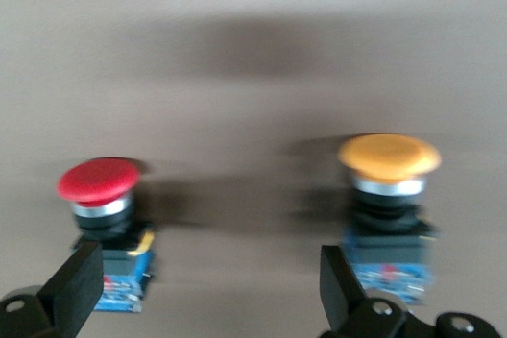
distance left right from fingers to the red cap @ (99, 181)?
0.058 m to the left.
If you want to line up with the orange-yellow cap @ (385, 158), is it a left or a right move?
Right.
How far forward of the tool tip is the red cap @ (99, 181), along the tool axis?
Approximately 0.022 m.
